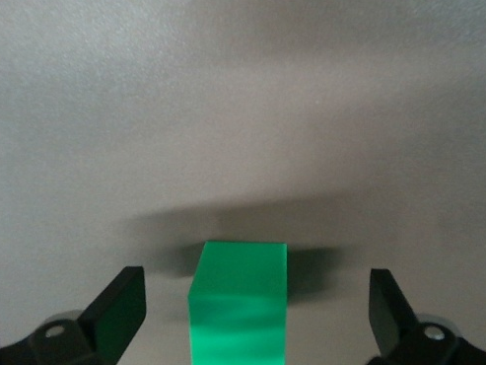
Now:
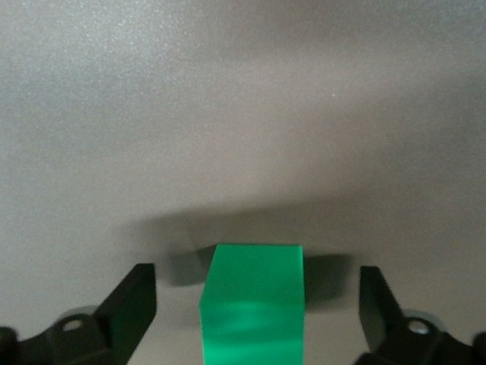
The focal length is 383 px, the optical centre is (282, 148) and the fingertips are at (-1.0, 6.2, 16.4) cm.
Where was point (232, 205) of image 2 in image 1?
[220, 204]
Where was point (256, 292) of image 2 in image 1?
[241, 286]
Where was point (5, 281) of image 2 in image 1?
out of view
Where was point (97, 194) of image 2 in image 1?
[91, 192]
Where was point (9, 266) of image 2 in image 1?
[4, 261]
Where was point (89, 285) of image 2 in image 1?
[81, 280]
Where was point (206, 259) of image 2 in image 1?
[195, 255]
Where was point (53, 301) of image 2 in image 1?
[46, 295]
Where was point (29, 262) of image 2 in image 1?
[23, 257]
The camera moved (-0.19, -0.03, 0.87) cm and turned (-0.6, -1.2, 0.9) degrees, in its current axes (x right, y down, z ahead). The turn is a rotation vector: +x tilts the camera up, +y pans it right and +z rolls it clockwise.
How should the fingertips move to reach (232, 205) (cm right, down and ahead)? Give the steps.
Same point in image 1: (220, 204)
Lens distortion: small
With the camera's turn undone = (220, 204) rotated by (0.6, 1.2, -0.9) degrees = (229, 201)
Parallax in y = 201 - 205 = -4 px, too small to triangulate
Estimated depth ≈ 14.4 cm
Right of the camera = (x - centre x) * depth / focal length = (232 - 282) * 14.4 / 383 = -1.9 cm
Down from the camera = (y - centre y) * depth / focal length = (205 - 148) * 14.4 / 383 = 2.1 cm
From the fingertips = (right, down, depth) - fingertips = (-1.9, 2.1, 14.4) - (-1.0, 6.2, 16.4) = (-0.9, -4.1, -2.0) cm
If I closed now, would that point be between the fingertips? no
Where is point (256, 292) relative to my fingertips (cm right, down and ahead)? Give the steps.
Same point in image 1: (241, 286)
Lens distortion: small
With the camera's turn undone = (241, 286) rotated by (0.6, 1.2, -0.9) degrees = (251, 282)
Parallax in y = 282 - 292 = -10 px
Pixels from centre = 282 - 148 = 134 px
Depth = (focal length * move down - pixels from centre * move ahead) / parallax = (383 * (-0.03) - 134 * 0.87) / (-10) = (-11.49 - 116.58) / (-10) = -128.07 / (-10) = 12.8 cm
Right of the camera = (x - centre x) * depth / focal length = (256 - 282) * 12.8 / 383 = -0.9 cm
Down from the camera = (y - centre y) * depth / focal length = (292 - 148) * 12.8 / 383 = 4.8 cm
From the fingertips = (right, down, depth) - fingertips = (-0.9, 4.8, 12.8) - (-1.0, 6.2, 16.4) = (0.1, -1.4, -3.6) cm
If I closed now, would that point be between the fingertips? maybe
